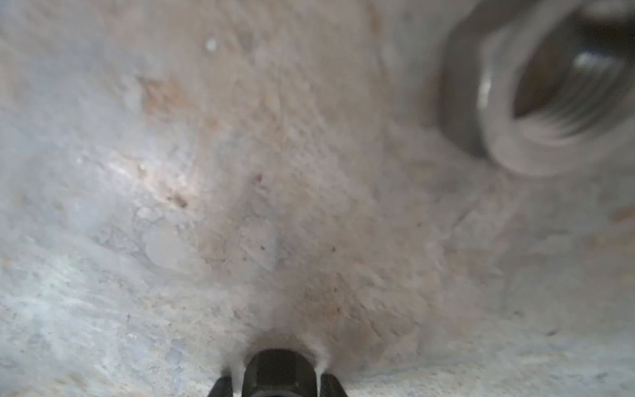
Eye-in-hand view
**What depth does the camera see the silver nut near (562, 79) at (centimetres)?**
Approximately 5.2 cm.

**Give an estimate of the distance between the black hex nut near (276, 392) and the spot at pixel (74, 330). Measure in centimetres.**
Approximately 6.4 cm.

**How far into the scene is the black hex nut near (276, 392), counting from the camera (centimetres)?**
Approximately 7.5 cm.

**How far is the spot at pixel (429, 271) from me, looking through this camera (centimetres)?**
Approximately 7.0 cm.

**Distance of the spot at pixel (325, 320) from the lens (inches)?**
Approximately 3.0 in.

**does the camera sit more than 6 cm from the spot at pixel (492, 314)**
Yes.

